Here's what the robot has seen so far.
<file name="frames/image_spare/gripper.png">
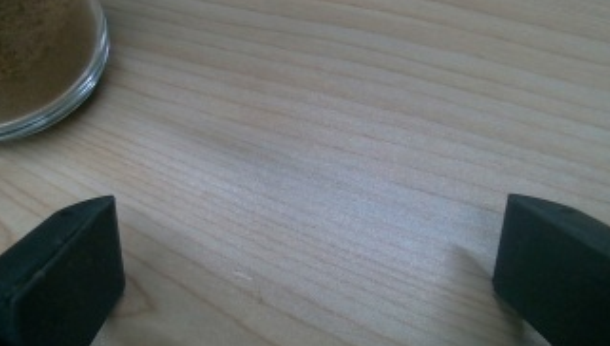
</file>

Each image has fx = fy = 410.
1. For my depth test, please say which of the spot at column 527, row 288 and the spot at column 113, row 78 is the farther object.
the spot at column 113, row 78
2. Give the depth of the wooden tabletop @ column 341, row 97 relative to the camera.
0.126 metres
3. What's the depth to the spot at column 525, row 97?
0.132 metres
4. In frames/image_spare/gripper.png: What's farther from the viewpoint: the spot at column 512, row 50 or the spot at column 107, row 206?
the spot at column 512, row 50
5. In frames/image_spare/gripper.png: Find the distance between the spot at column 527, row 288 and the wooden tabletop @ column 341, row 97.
0.070 metres
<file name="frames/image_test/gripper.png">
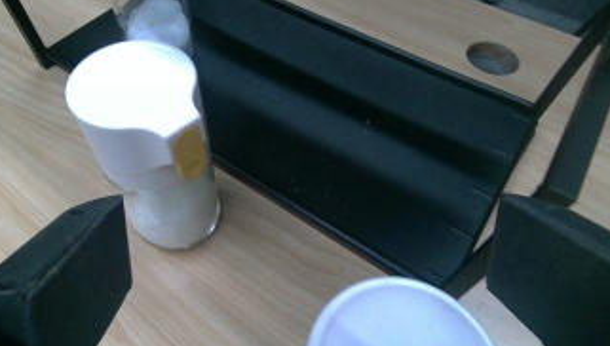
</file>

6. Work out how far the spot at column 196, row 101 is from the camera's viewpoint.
0.187 metres
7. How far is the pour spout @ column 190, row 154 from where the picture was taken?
0.183 metres
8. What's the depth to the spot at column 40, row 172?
0.301 metres
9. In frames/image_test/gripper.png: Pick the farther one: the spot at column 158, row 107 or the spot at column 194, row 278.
the spot at column 194, row 278
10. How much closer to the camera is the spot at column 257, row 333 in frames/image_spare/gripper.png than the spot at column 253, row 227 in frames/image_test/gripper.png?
0.198 metres
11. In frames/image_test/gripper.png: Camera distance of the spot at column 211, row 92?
0.345 metres
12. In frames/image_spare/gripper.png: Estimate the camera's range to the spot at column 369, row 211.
0.109 metres
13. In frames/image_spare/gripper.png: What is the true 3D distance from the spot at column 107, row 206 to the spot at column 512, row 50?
0.131 metres
